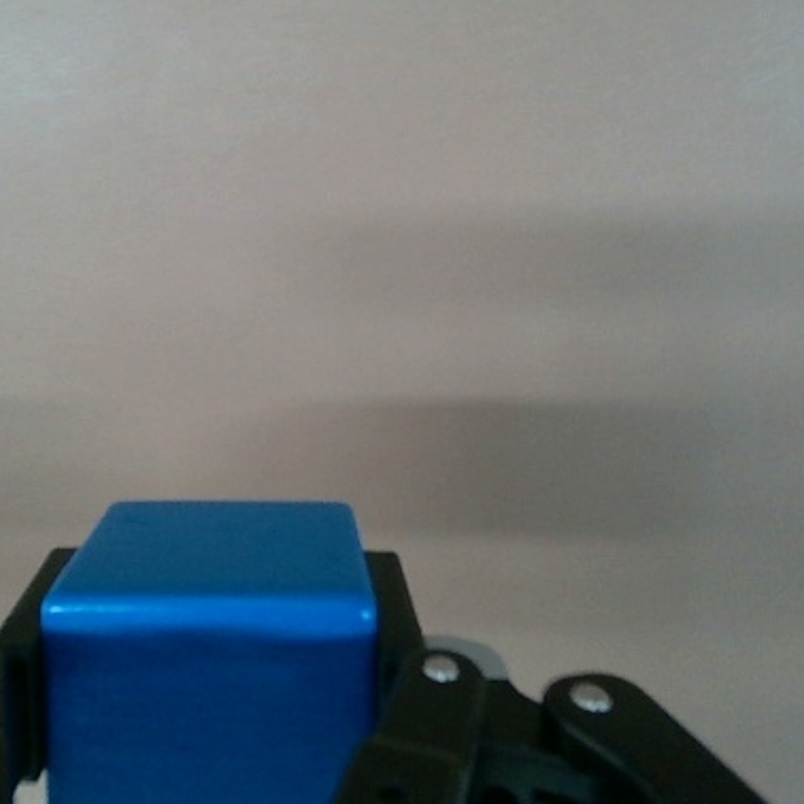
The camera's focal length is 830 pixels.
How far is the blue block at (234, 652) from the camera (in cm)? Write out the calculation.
Real span ≈ 5.0 cm
Edge pixels: (45, 652), (375, 652)
Span in the image = 375 - 45 = 330 px
Depth = focal length × real span / span in the image = 830 × 5.0 / 330 = 12.6 cm
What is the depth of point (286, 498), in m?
0.322
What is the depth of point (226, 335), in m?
0.312
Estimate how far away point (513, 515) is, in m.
0.317
